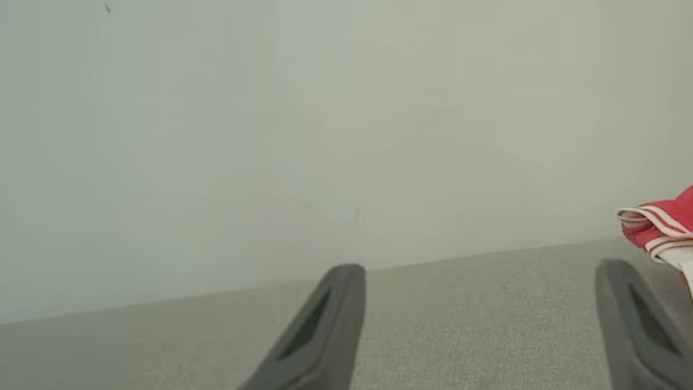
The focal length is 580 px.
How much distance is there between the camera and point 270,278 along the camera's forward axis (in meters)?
0.71

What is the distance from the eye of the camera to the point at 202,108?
2.173 feet

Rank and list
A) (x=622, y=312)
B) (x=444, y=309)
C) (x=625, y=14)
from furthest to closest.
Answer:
(x=625, y=14) → (x=444, y=309) → (x=622, y=312)

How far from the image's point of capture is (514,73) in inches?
22.52

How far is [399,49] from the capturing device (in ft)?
1.95

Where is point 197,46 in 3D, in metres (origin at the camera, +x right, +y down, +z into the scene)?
(-0.138, -0.142, 0.644)

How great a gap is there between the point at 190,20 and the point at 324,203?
0.704ft

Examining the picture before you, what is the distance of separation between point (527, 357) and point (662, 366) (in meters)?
0.25

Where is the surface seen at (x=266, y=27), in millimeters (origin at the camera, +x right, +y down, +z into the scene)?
(-71, -159, 620)

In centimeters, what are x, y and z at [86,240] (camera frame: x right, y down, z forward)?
(-28.4, 5.5, 74.5)

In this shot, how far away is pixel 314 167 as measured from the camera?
652 millimetres

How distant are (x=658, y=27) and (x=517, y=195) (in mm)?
215

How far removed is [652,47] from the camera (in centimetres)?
53.0

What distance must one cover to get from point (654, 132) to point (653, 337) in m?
0.55

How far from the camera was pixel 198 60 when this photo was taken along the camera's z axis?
64.8 cm

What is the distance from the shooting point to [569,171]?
0.58m

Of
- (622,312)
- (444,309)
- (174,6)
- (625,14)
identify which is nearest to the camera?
(622,312)

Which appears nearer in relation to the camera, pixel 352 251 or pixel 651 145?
pixel 651 145

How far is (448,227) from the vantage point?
2.088 feet

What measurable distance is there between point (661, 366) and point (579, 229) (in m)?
0.56

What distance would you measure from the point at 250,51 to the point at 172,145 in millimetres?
135

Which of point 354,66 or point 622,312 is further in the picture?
point 354,66
